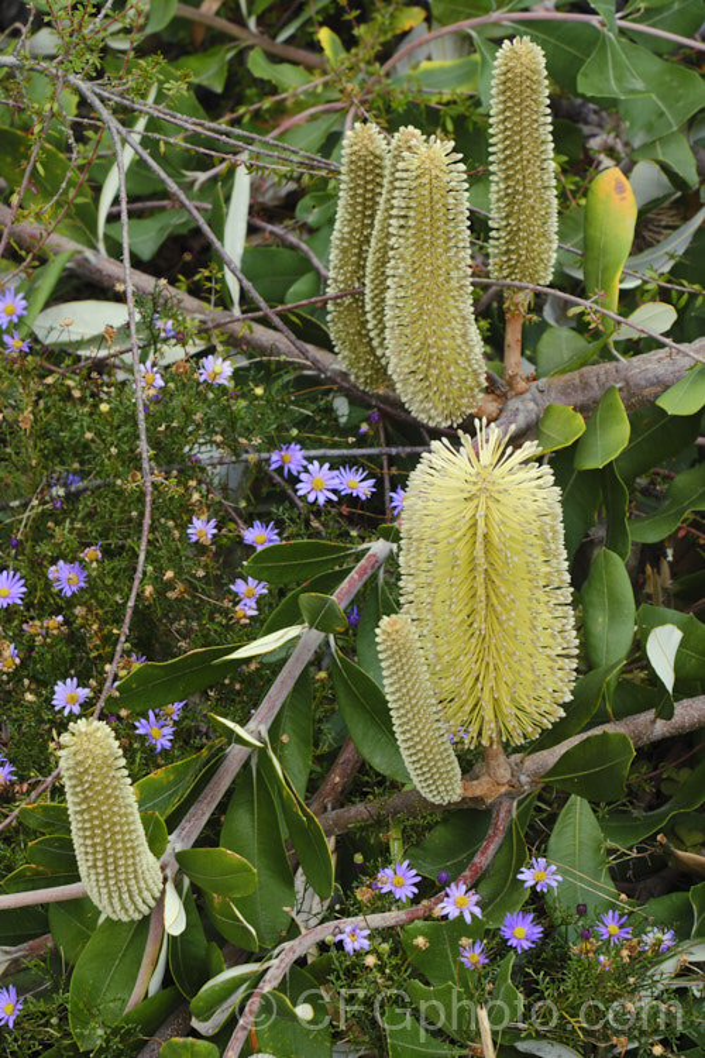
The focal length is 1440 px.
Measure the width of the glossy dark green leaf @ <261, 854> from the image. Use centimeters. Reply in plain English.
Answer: Looks like 2.7 centimeters.
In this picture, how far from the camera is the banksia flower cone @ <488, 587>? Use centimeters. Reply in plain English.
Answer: 54.7 centimeters or so.
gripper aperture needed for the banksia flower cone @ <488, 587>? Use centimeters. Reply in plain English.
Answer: Approximately 6.3 centimeters.
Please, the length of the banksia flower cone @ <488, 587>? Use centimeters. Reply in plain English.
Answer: Maybe 12.3 centimeters.
